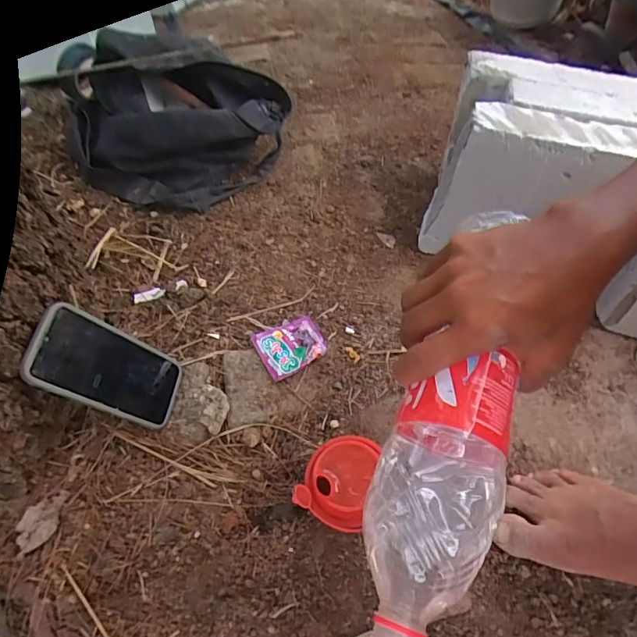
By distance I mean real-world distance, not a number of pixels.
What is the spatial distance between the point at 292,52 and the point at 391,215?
0.640 meters

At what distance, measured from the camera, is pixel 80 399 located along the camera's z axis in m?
0.459

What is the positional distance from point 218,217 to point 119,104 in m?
0.278

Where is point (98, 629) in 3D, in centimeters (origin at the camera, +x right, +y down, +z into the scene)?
(-20.0, 28.3, 43.2)

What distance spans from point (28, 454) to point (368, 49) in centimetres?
124.8

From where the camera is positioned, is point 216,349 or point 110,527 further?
point 216,349

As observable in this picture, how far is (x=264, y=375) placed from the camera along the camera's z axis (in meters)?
0.557

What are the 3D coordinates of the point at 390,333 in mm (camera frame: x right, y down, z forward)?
(92, 19, 604)

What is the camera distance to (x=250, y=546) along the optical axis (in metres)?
0.452

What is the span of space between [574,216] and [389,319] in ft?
1.093

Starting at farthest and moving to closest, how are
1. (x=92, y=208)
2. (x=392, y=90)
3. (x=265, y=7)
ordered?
(x=265, y=7) > (x=392, y=90) > (x=92, y=208)

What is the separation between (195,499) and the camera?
48.7cm

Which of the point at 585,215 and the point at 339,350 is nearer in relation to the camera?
the point at 585,215

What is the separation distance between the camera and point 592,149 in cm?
54.6

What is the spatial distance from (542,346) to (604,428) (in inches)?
12.56

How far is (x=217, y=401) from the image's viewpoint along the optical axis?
0.518 metres

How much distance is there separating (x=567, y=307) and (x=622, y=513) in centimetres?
25.3

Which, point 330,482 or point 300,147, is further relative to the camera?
point 300,147

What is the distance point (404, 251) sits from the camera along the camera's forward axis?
71.9 cm

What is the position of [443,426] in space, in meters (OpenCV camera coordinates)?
(0.078, 0.067, 0.295)

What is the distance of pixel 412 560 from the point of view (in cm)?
27.0

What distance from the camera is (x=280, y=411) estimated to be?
52.6 centimetres

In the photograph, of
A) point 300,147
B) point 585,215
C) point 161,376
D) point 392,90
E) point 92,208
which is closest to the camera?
point 585,215
